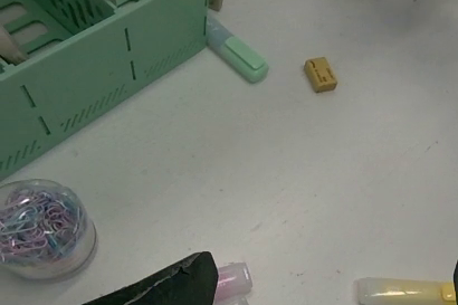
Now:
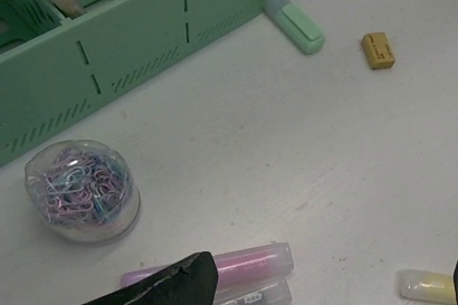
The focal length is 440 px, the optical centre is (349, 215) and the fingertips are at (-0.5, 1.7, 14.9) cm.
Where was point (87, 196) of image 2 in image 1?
[40, 233]
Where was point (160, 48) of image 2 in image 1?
[107, 87]
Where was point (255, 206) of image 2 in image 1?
[211, 230]
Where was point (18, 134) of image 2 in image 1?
out of view
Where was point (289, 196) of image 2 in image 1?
[244, 218]
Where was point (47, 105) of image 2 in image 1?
out of view
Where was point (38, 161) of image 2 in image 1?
out of view
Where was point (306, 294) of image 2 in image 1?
out of view
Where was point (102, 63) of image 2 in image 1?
[49, 104]
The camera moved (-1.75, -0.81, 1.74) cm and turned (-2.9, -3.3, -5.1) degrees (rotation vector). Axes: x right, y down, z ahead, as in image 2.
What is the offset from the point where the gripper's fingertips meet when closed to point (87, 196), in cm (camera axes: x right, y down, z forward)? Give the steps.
Match in image 1: (40, 233)
Lens distortion: small
With the camera's turn undone = (40, 233) rotated by (2.9, 3.3, 5.1) degrees = (77, 185)
Parallax in y = 185 − 196 = -11 px
Pixels from centre = 185 − 215 = -30 px
Depth = (focal length × move down − pixels from centre × move ahead) ÷ parallax = (440 × (-0.81) − (-30) × 1.74) ÷ (-11) = (-356.4 − (-52.2)) ÷ (-11) = -304.2 ÷ (-11) = 27.7 cm
Right of the camera ≈ -16.7 cm
Down from the camera ≈ -1.2 cm
From the fingertips = (right, down, depth) − fingertips = (-16.7, -1.2, 27.7) − (-0.5, 1.7, 14.9) = (-16.2, -2.9, 12.8) cm
Between the fingers? no
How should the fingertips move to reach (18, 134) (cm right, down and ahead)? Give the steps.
Match in image 1: out of view, so can't triangulate
Depth by eye ≈ 28.8 cm
Right of the camera ≈ -22.0 cm
Down from the camera ≈ -5.4 cm
From the fingertips = (right, down, depth) − fingertips = (-22.0, -5.4, 28.8) − (-0.5, 1.7, 14.9) = (-21.5, -7.1, 13.9) cm
Between the fingers? no
